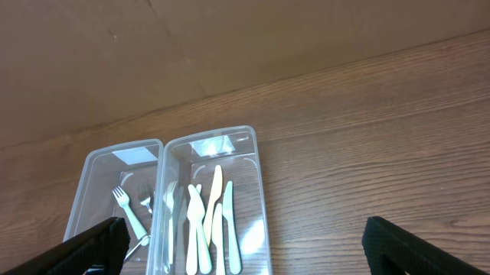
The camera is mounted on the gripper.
TCP approach offset of the white utensil at (217, 188) ... 0.356 m
the white utensil at (217, 188) horizontal side vs hand ... left
